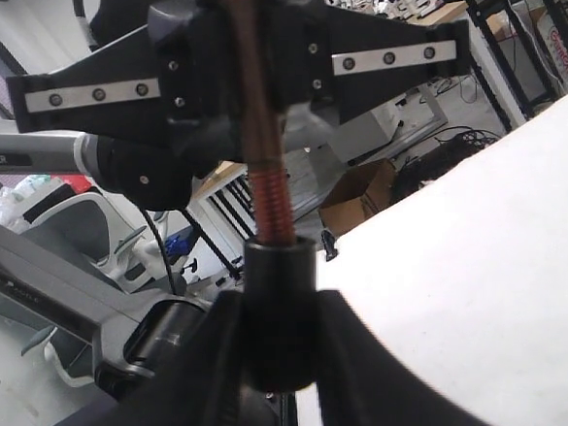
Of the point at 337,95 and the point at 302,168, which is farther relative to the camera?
the point at 302,168

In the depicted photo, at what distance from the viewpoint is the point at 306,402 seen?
0.489m

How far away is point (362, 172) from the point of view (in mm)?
2252

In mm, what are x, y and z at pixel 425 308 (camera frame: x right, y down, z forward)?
(143, 96, 488)

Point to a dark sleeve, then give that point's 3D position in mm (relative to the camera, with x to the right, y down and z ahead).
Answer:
[280, 300], at (-1, 19, 107)

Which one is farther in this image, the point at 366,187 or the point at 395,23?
the point at 366,187

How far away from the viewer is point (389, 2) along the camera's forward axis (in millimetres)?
1799

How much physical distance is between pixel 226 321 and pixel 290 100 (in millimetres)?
49

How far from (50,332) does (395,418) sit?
6.595 feet

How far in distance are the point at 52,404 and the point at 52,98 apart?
2239mm

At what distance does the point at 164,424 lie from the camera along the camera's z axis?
0.065m

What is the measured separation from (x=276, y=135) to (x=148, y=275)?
2.424m

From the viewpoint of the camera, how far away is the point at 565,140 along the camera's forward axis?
56.9cm

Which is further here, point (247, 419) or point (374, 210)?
point (374, 210)

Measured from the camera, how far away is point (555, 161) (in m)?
0.547

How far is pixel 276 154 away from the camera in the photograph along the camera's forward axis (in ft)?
0.352

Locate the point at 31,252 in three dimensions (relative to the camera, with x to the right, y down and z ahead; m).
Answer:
(-0.241, 0.038, 0.459)

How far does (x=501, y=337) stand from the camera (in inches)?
15.90
